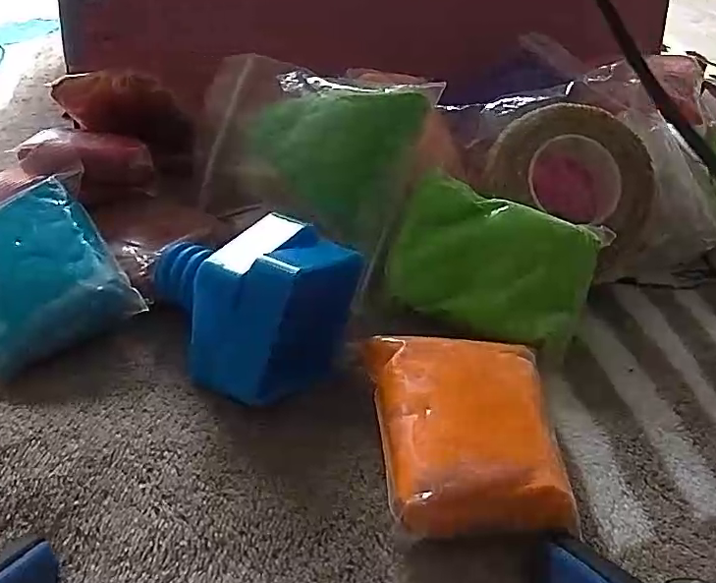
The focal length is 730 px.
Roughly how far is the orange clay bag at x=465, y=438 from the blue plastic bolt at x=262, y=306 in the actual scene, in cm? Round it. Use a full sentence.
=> The estimated distance from the blue plastic bolt at x=262, y=306 to the orange clay bag at x=465, y=438 is 5 centimeters.
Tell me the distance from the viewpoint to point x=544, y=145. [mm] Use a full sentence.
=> The estimated depth of point x=544, y=145 from the camera is 207 millimeters.
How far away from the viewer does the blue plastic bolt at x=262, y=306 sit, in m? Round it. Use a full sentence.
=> The estimated depth of the blue plastic bolt at x=262, y=306 from the camera is 0.16 meters.
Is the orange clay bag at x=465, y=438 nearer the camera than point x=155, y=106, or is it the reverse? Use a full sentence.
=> Comparing the orange clay bag at x=465, y=438 and point x=155, y=106, the smaller distance from the camera belongs to the orange clay bag at x=465, y=438.
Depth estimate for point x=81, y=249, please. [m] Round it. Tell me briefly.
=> Looking through the camera, point x=81, y=249 is about 0.18 meters away.
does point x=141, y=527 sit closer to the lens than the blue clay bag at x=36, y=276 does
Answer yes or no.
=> yes
